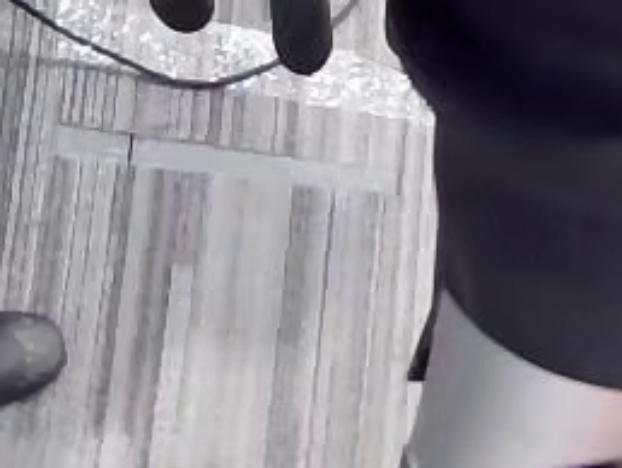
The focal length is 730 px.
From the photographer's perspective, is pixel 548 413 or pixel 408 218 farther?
pixel 408 218

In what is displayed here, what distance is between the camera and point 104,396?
25.08 inches

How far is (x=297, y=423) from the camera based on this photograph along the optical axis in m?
0.686

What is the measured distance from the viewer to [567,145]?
0.069m

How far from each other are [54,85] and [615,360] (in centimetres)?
59.6

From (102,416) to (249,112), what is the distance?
0.283 m

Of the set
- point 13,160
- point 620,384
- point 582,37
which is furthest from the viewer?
point 13,160

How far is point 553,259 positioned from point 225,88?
1.962ft

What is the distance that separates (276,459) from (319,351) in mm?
101

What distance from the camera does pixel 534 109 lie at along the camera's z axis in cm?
6.9

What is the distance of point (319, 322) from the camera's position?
68.8 cm

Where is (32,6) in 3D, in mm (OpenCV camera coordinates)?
(-226, -187, 603)

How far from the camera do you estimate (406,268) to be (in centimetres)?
71.4

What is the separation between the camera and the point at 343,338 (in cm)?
69.5

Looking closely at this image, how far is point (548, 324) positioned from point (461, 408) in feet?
0.082

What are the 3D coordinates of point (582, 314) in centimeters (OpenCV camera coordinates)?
(3.1, 0.9, 8.1)

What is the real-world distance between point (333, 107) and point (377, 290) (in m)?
0.181

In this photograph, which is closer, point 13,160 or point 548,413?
point 548,413

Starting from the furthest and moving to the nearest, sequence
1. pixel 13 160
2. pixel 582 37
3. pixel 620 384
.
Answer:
1. pixel 13 160
2. pixel 620 384
3. pixel 582 37

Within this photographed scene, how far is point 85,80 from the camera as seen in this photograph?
0.616 meters

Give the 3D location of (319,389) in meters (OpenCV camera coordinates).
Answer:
(0.009, 0.143, 0.691)

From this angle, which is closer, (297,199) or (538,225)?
(538,225)

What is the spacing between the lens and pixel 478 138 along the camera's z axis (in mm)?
75
